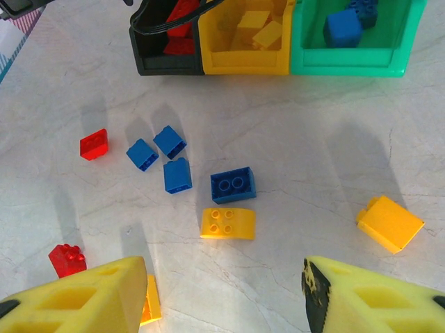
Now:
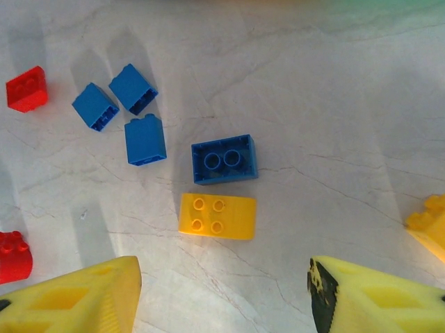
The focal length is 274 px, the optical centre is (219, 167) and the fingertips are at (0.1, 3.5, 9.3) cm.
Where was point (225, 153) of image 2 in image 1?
[233, 179]
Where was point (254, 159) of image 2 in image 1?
[253, 184]
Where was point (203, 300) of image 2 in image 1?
[217, 288]
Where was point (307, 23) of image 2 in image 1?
[286, 98]
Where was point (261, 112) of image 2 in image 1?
[258, 154]
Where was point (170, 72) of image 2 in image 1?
[195, 130]
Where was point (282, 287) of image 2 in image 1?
[275, 274]
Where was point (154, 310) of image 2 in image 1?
[180, 299]
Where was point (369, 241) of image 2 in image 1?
[334, 236]
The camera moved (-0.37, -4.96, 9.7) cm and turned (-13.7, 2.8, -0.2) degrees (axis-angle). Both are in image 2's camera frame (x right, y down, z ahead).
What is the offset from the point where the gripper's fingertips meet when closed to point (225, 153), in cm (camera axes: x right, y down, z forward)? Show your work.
In image 1: (233, 179)
Lens distortion: small
With the camera's turn undone = (233, 179) rotated by (13.7, -2.8, 0.2) degrees = (220, 113)
Shift in y = 113 - 153 = -40 px
Pixels from centre = 113 - 167 = -54 px
Depth = (focal length × move down - pixels from centre × move ahead) / shift = (274 × (-4.96) - (-54) × 9.7) / (-40) = (-1359.04 - (-523.8)) / (-40) = -835.24 / (-40) = 20.9 cm
Right of the camera = (x - centre x) × depth / focal length = (225 - 219) × 20.9 / 274 = 0.5 cm
Down from the camera = (y - centre y) × depth / focal length = (153 - 167) × 20.9 / 274 = -1.1 cm
Offset = (right, down, depth) - fingertips = (0.5, -1.1, 20.9) - (0.1, 3.5, 9.3) = (0.4, -4.6, 11.6) cm
Between the fingers? no
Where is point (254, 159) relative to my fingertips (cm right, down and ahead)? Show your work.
In image 1: (253, 184)
Lens distortion: small
With the camera's turn undone = (253, 184) rotated by (13.7, -2.8, 0.2) degrees = (240, 118)
Shift in y = 118 - 159 = -41 px
Pixels from centre = 118 - 167 = -49 px
Depth = (focal length × move down - pixels from centre × move ahead) / shift = (274 × (-4.96) - (-49) × 9.7) / (-41) = (-1359.04 - (-475.3)) / (-41) = -883.74 / (-41) = 21.6 cm
Right of the camera = (x - centre x) × depth / focal length = (254 - 219) × 21.6 / 274 = 2.8 cm
Down from the camera = (y - centre y) × depth / focal length = (159 - 167) × 21.6 / 274 = -0.6 cm
Offset = (right, down, depth) - fingertips = (2.8, -0.6, 21.6) - (0.1, 3.5, 9.3) = (2.7, -4.1, 12.3) cm
Between the fingers? no
